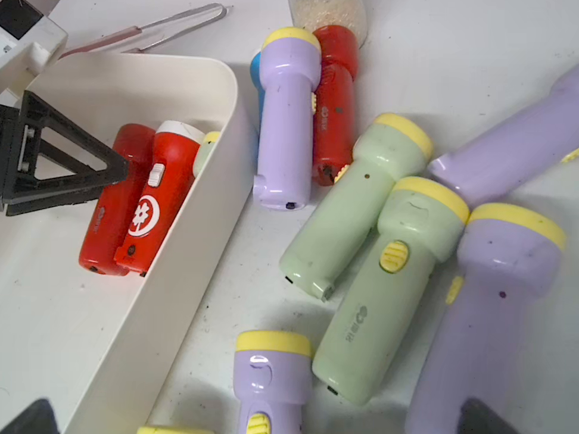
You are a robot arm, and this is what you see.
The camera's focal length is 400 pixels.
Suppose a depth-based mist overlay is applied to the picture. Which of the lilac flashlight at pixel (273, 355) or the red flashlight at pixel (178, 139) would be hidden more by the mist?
the red flashlight
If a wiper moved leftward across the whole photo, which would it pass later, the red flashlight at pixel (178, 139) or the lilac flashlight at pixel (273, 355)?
the red flashlight
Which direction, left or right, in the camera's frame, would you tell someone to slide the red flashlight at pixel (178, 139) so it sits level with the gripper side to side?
right
